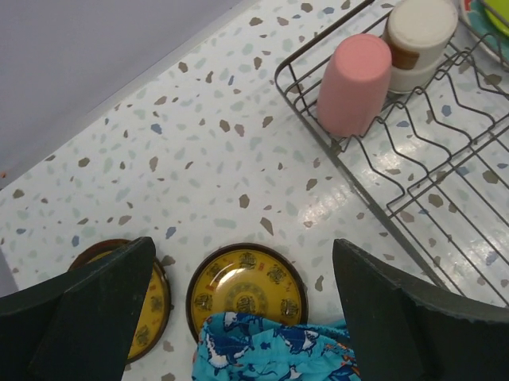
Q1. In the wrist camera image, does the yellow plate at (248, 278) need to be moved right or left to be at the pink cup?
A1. Right

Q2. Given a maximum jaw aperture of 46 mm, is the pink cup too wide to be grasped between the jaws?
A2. Yes

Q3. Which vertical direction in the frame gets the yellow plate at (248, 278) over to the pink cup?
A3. Up

